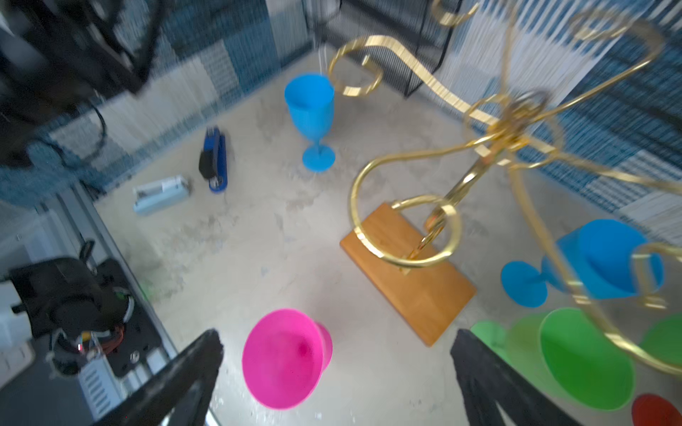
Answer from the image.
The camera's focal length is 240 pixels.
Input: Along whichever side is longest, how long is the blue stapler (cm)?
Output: approx. 14.2cm
